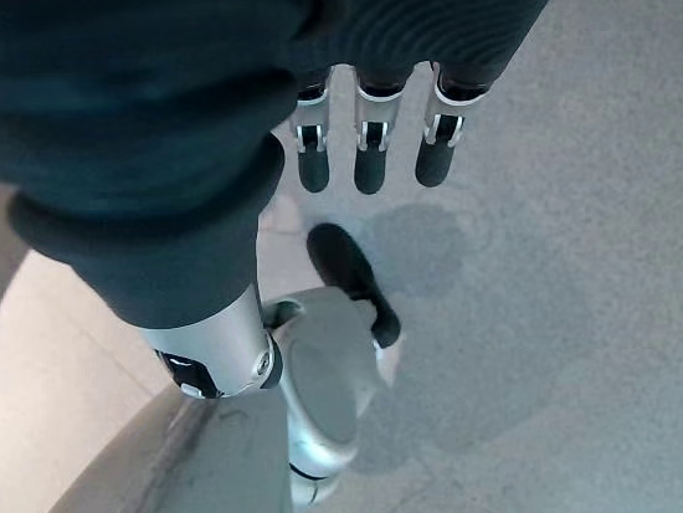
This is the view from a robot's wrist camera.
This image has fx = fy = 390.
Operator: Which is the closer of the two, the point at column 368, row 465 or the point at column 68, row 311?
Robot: The point at column 368, row 465.
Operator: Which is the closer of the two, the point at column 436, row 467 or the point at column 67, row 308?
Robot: The point at column 436, row 467.
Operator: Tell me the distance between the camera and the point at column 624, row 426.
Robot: 19.1 inches.
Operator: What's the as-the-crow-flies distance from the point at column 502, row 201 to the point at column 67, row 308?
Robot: 27.4 inches.
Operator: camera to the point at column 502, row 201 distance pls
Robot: 20.2 inches.
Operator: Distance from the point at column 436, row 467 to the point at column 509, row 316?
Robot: 8.9 inches.
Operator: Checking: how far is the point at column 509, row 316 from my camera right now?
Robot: 20.2 inches.
